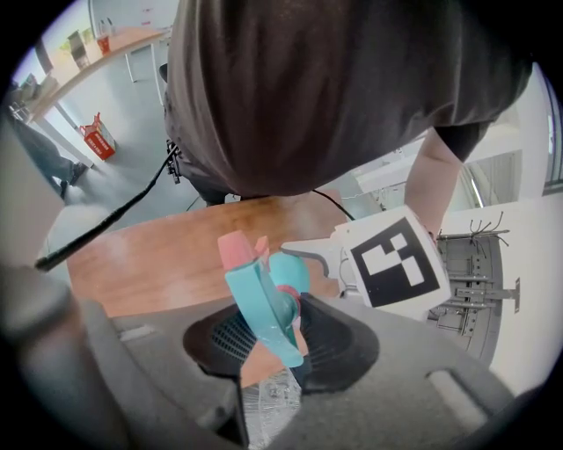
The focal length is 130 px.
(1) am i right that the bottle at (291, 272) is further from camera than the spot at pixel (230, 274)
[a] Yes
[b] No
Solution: [a]
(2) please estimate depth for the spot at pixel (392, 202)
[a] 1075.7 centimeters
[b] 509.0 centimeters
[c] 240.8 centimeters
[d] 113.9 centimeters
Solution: [c]
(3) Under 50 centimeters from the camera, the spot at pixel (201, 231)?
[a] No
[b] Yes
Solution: [b]
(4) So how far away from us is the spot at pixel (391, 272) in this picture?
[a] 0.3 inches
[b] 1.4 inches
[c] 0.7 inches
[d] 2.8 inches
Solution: [d]
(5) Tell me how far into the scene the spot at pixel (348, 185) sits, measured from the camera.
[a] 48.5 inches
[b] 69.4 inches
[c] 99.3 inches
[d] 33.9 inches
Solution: [b]
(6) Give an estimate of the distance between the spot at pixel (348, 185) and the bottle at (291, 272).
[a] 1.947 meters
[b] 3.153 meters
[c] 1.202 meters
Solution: [a]
